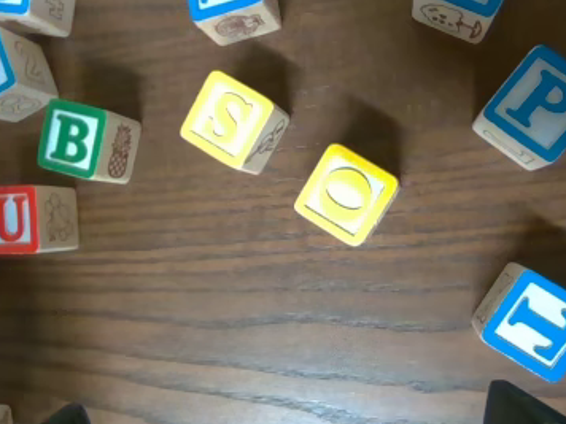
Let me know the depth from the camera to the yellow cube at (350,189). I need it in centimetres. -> 19.1 cm.
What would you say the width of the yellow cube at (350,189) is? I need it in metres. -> 0.031 m wide.
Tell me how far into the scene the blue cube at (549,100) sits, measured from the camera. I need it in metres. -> 0.173 m.
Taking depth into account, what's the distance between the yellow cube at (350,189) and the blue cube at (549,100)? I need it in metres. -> 0.073 m or so.
